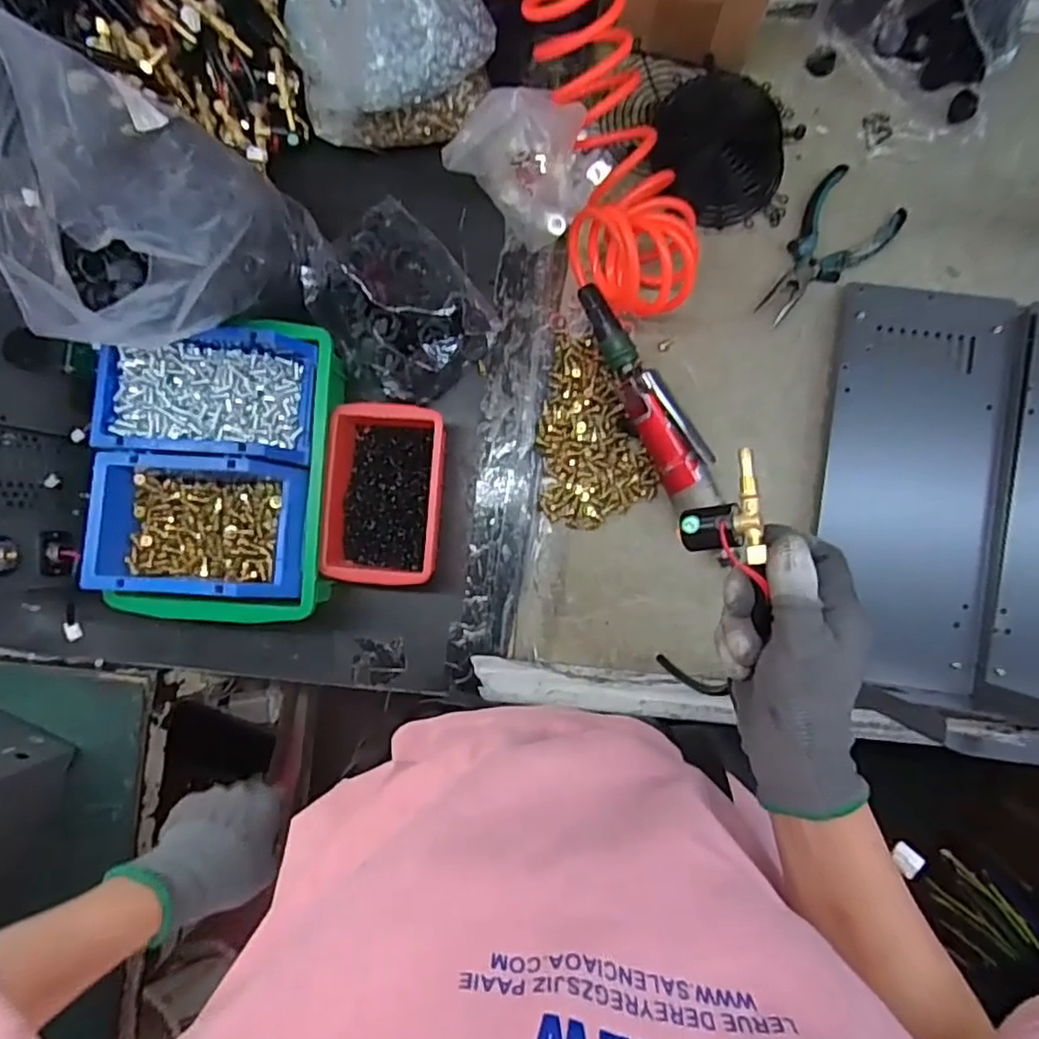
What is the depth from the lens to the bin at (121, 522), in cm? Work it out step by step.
Edge pixels: (85, 522), (304, 535)
Physical span across the view ≈ 17.5 cm
Apparent span = √((304 - 85)² + (535 - 522)²) = 219 px
Focal length ≈ 660 px
Distance from the camera = focal length × physical span / apparent span = 660 × 17.5 / 219 = 52.7 cm
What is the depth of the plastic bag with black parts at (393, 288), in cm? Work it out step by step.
Edge pixels: (285, 196), (440, 397)
Physical span across the view ≈ 22.7 cm
Apparent span = √((440 - 285)² + (397 - 196)²) = 254 px
Distance from the camera = focal length × physical span / apparent span = 660 × 22.7 / 254 = 59.0 cm
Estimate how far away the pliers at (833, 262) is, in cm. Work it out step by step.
Edge pixels: (755, 310), (905, 209)
Physical span across the view ≈ 16.5 cm
Apparent span = √((905 - 755)² + (310 - 209)²) = 181 px
Distance from the camera = focal length × physical span / apparent span = 660 × 16.5 / 181 = 60.2 cm
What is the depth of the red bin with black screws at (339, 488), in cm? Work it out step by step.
Edge pixels: (390, 403), (376, 587)
Physical span across the view ≈ 16.5 cm
Apparent span = √((390 - 376)² + (587 - 403)²) = 185 px
Distance from the camera = focal length × physical span / apparent span = 660 × 16.5 / 185 = 58.9 cm
